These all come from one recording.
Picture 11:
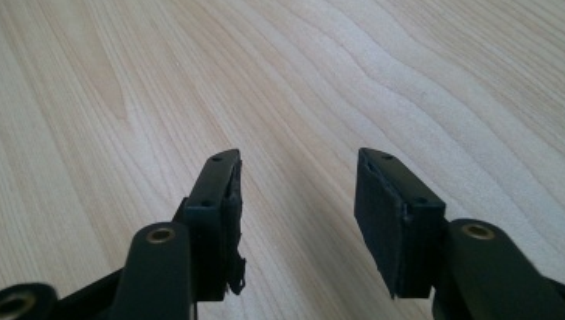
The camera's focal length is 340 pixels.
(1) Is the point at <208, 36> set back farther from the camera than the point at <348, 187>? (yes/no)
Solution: Yes
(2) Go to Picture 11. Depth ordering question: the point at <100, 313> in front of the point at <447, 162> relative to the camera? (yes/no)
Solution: Yes
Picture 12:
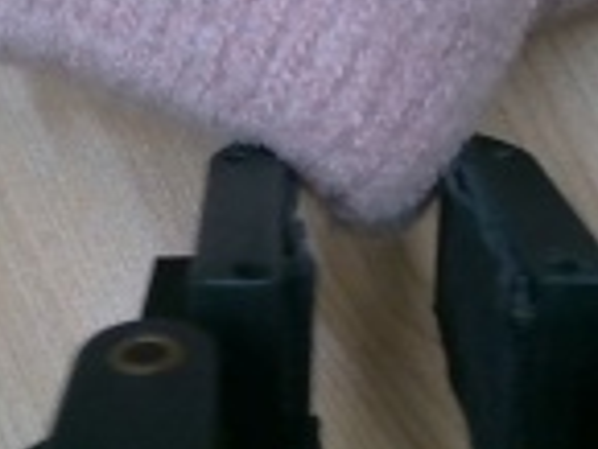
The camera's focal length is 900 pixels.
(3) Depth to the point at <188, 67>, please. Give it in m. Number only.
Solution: 0.105
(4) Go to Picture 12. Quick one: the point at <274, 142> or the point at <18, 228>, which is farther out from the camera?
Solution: point at <18, 228>
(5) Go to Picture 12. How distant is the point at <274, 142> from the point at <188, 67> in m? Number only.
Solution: 0.016
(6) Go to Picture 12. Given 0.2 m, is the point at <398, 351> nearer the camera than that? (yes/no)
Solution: Yes
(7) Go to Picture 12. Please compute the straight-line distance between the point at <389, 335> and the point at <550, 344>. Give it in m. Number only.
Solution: 0.053
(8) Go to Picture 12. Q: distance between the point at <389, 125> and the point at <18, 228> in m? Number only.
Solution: 0.064
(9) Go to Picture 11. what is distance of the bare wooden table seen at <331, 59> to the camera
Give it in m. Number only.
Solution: 0.159
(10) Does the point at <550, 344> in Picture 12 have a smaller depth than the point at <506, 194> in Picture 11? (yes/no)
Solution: Yes
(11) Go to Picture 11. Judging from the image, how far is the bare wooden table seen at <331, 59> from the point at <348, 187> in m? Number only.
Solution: 0.061
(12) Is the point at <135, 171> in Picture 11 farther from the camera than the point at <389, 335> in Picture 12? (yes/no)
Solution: Yes
